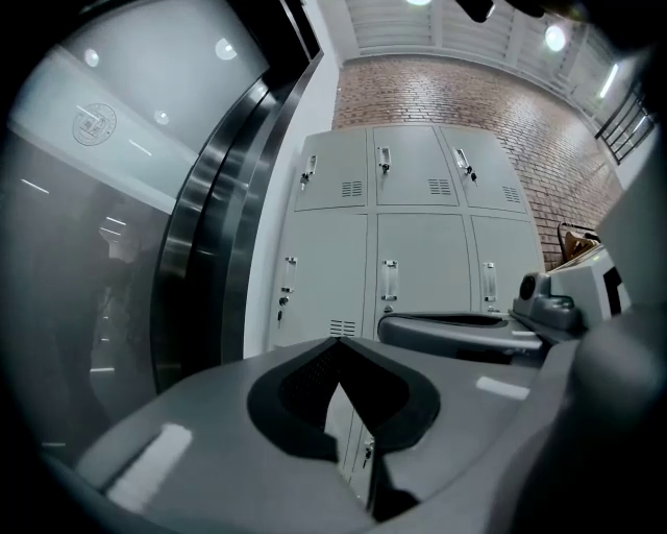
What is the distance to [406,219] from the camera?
1.400ft

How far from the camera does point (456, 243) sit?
1.225 ft

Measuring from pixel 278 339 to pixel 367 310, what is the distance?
285 mm

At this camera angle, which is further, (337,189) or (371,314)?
(337,189)

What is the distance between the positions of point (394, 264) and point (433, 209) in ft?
0.694

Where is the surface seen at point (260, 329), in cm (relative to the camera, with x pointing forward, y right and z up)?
(43.9, -22.9, -19.7)

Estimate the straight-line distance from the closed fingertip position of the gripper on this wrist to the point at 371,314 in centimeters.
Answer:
31.1

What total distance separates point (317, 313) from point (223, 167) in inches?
24.64

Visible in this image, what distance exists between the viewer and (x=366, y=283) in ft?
1.375

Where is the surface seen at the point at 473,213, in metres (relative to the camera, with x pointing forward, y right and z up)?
(0.373, 0.422, 0.158)

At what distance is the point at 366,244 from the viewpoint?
44.2cm

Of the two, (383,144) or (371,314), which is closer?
(371,314)

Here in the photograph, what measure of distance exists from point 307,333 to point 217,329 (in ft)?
0.790

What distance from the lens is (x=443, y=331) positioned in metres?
0.070

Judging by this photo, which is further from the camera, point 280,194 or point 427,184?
point 280,194

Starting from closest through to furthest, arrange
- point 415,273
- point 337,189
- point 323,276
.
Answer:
point 415,273 → point 323,276 → point 337,189

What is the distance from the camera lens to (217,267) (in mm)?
354

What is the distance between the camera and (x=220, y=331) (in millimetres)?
314

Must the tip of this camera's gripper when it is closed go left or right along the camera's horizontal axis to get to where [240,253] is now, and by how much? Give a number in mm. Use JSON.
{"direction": "left", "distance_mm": 254}

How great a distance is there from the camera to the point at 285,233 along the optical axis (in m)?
0.525

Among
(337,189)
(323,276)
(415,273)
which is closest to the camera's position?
(415,273)

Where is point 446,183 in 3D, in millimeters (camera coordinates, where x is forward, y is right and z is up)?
(414, 364, 268)

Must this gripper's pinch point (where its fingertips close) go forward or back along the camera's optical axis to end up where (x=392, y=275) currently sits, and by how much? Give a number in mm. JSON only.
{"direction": "forward", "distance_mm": 295}

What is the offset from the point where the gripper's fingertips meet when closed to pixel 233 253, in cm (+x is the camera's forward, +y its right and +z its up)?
(24.6, -26.1, 8.2)

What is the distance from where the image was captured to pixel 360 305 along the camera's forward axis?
410 millimetres

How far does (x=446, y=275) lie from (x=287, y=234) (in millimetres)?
505

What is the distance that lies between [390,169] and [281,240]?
44.8 centimetres
